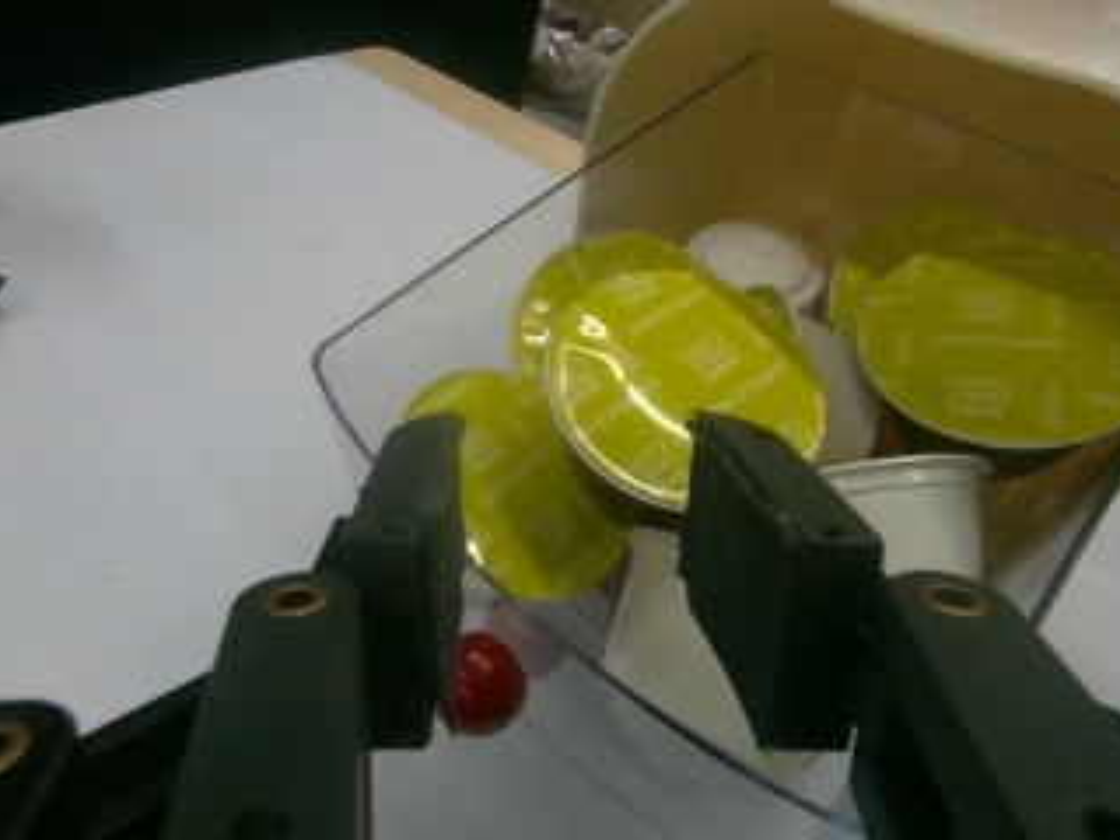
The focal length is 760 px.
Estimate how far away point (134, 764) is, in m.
0.06
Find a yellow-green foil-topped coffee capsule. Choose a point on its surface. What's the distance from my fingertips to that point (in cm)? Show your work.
Where the fingertips would meet: at (565, 478), depth ≈ 11.2 cm
Yellow-green foil-topped coffee capsule: at (547, 533), depth ≈ 14.8 cm
Ahead = object depth - fingertip depth = 14.8 - 11.2 = 3.6 cm
Right of the fingertips ≈ -0.1 cm
Down from the fingertips ≈ 1.3 cm
Straight-line distance = √(ahead² + right² + down²) = √(3.6² + (-0.1)² + 1.3²) = 3.8 cm
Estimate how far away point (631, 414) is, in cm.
12.3
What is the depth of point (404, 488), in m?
0.09
